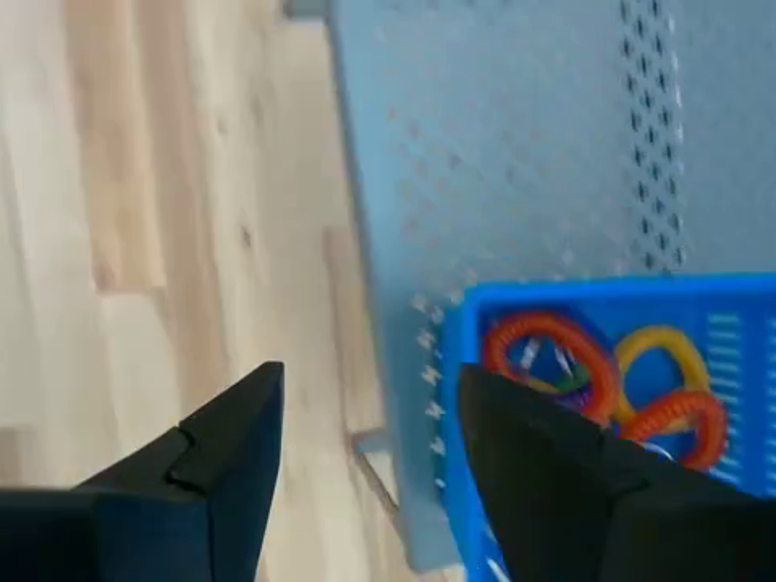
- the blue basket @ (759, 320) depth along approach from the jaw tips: 11.7 cm
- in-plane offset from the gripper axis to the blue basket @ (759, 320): 18.4 cm to the right, then 3.7 cm down
